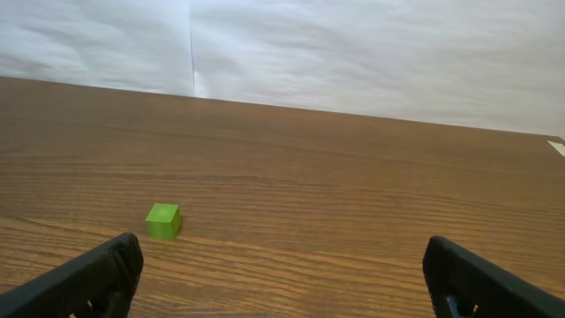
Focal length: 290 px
7 cm of clearance, enough for the green cube?
A) No
B) Yes
Answer:
B) Yes
